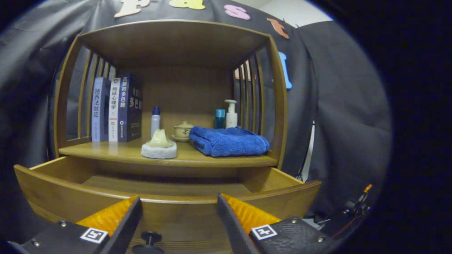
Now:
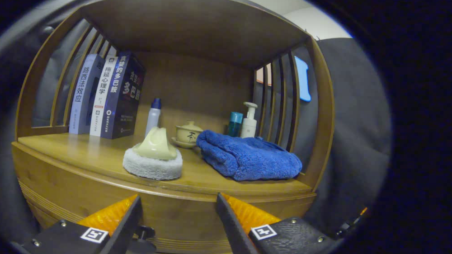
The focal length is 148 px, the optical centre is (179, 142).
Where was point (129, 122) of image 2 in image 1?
[137, 128]
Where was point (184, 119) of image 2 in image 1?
[179, 120]
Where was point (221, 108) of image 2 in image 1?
[208, 106]
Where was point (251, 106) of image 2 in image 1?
[230, 102]
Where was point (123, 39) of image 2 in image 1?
[119, 60]
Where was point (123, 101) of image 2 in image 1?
[131, 112]
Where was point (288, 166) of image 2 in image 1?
[253, 145]
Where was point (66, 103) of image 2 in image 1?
[86, 119]
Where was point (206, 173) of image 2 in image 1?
[194, 154]
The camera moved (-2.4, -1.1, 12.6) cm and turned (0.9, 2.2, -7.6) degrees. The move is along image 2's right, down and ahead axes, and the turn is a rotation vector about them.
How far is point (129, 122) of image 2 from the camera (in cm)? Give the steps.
Match in image 1: (137, 128)
Lens distortion: small
With the camera's turn undone = (137, 128) rotated by (-0.9, -2.2, 7.6) degrees = (133, 124)
Disparity in x = 133 - 129 = 4 px, too small to triangulate
Depth ≈ 43.6 cm
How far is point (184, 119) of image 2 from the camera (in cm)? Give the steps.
Match in image 1: (179, 120)
Lens distortion: small
With the camera's turn undone = (179, 120) rotated by (-0.9, -2.2, 7.6) degrees = (176, 122)
Disparity in x = 176 - 184 = -8 px, too small to triangulate
Depth ≈ 50.0 cm
